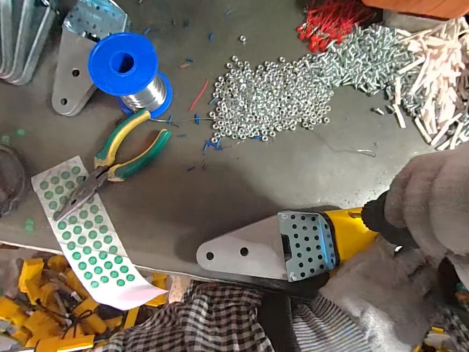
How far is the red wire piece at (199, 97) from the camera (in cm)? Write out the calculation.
Opposite edges: (208, 81), (189, 111)
Physical size across the view ≈ 4.4 cm
Size in pixels = √((208 - 189)² + (111 - 81)²) = 36 px
Focal length ≈ 230 px
Distance = focal length · physical size / size in pixels = 230 · 4.4 / 36 = 28.1 cm
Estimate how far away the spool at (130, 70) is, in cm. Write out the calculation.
Opposite edges: (130, 32), (130, 114)
Physical size across the view ≈ 8.9 cm
Size in pixels = 114 - 32 = 82 px
Distance = focal length · physical size / size in pixels = 230 · 8.9 / 82 = 25.0 cm
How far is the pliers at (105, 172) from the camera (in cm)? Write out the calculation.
Opposite edges: (53, 215), (150, 118)
Physical size across the view ≈ 15.6 cm
Size in pixels = √((150 - 53)² + (215 - 118)²) = 137 px
Distance = focal length · physical size / size in pixels = 230 · 15.6 / 137 = 26.2 cm
